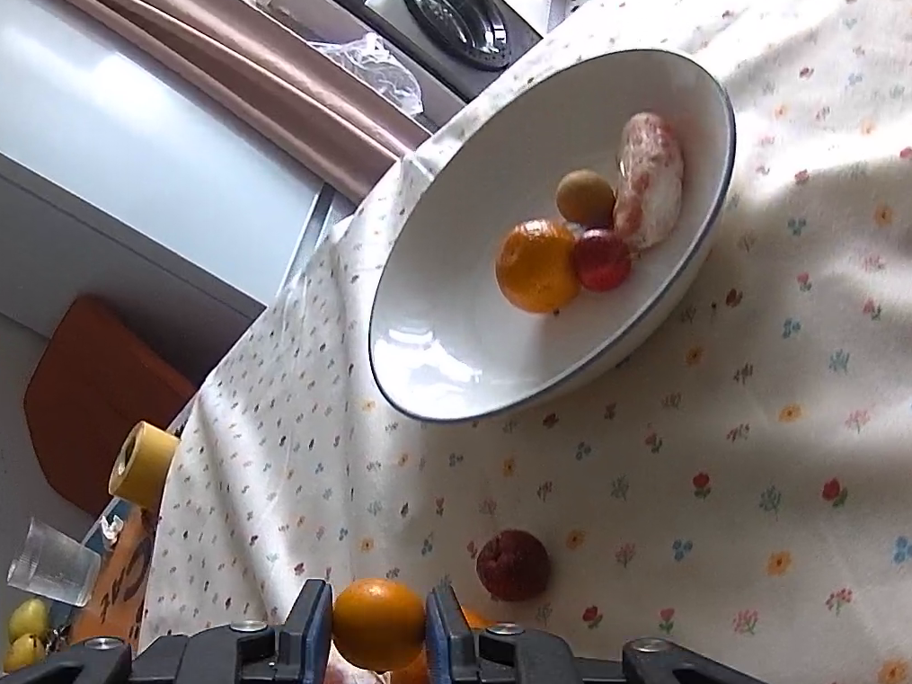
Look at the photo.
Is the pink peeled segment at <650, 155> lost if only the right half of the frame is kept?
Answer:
no
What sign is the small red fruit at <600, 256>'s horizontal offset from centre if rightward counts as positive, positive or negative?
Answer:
positive
